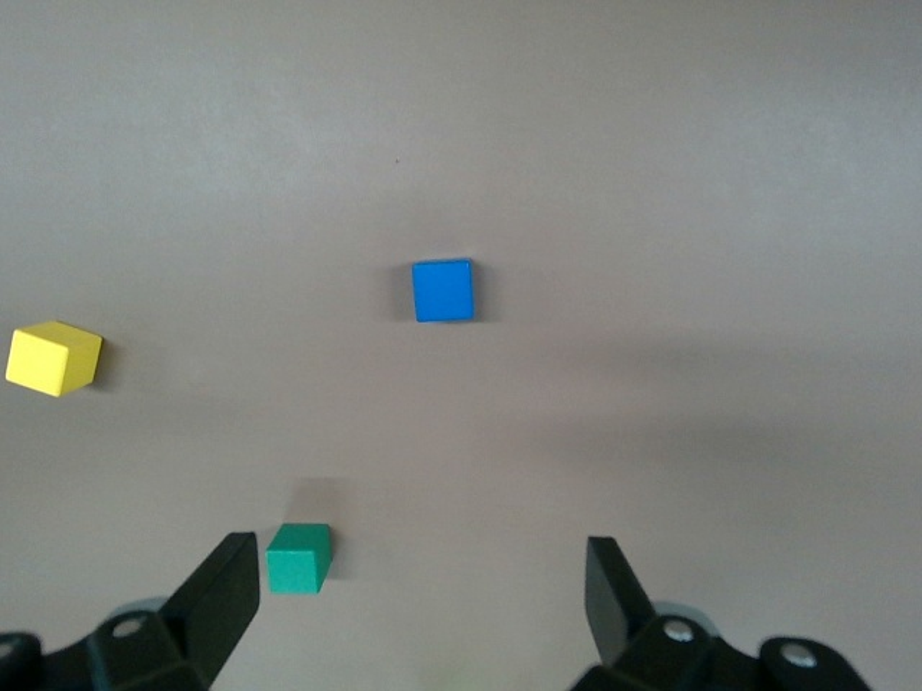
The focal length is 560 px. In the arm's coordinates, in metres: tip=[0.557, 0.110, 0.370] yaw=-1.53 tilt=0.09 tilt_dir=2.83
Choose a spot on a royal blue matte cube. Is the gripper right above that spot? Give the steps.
Royal blue matte cube: pixel (442, 284)
Where the gripper would land: (461, 332)
Gap right in the image ≈ -0.013 m
Gap up in the image ≈ 0.050 m
Image right, in the arm's axes = (cos(yaw), sin(yaw)) = (cos(-1.53), sin(-1.53)) = (0.041, -0.999)
Image up, in the arm's axes = (-sin(yaw), cos(yaw)) = (0.999, 0.041)
Move = gap right · image right + gap up · image up = -0.013 · (0.041, -0.999) + 0.050 · (0.999, 0.041) = (0.049, 0.015) m
New position = tip + move = (0.557, 0.110) + (0.049, 0.015) = (0.606, 0.125) m
Distance to move = √(0.049² + 0.015²) = 0.051 m
Lined up (within 0.02 m)? 0.051 ≥ 0.02, so no
